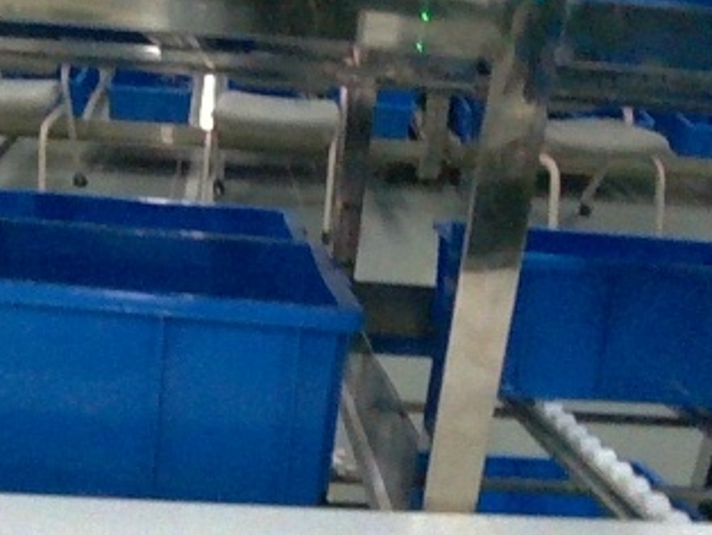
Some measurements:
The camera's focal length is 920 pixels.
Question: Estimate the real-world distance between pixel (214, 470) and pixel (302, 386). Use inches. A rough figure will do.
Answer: Approximately 4 inches.

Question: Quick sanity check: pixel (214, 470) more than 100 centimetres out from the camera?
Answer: No.

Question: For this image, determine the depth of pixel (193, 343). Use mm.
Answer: Roughly 658 millimetres.

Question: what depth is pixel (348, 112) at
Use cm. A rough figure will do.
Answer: Roughly 126 centimetres from the viewpoint.

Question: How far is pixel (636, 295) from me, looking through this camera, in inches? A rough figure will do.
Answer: Approximately 42 inches.

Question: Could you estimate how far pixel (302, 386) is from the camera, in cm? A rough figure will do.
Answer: It's about 68 centimetres away.

